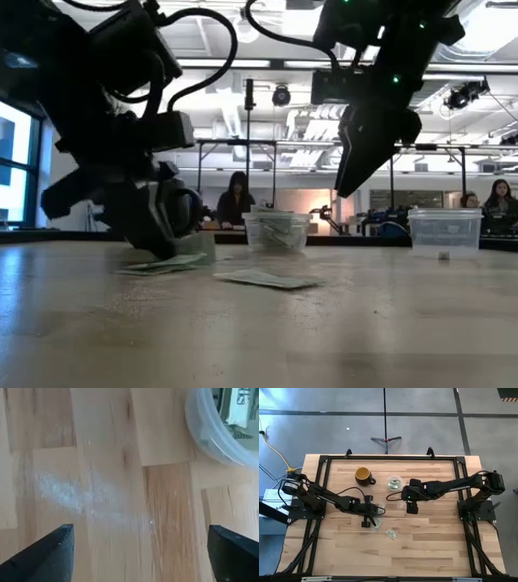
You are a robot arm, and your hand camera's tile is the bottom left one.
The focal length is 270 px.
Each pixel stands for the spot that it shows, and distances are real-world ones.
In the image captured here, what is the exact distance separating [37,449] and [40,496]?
0.03m

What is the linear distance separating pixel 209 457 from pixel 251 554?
0.462ft

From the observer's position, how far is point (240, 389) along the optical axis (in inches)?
6.50

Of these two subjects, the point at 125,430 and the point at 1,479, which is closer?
the point at 1,479

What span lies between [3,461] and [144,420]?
0.10m

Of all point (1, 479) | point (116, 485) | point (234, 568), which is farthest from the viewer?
point (116, 485)

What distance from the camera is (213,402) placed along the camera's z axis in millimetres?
155

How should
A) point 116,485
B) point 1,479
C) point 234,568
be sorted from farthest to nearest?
point 116,485, point 1,479, point 234,568

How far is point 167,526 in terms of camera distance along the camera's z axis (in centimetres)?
19.6

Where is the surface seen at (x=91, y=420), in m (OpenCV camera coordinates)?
(-0.027, -0.045, 0.189)

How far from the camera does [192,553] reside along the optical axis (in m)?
0.20

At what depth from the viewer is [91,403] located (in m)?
0.19

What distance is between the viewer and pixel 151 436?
0.655ft

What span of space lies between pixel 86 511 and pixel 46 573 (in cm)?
10.9

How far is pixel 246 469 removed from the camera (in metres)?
0.22

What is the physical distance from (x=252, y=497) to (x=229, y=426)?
72 millimetres

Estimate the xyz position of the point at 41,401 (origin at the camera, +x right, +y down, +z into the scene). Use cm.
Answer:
(-6.0, -5.6, 18.1)

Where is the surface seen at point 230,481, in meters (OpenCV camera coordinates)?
(0.078, -0.003, 0.214)

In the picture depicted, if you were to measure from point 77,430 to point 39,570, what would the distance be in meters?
0.13

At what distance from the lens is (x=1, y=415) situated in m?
0.17

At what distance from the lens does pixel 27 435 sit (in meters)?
0.18

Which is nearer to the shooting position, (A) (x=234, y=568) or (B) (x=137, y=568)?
(A) (x=234, y=568)
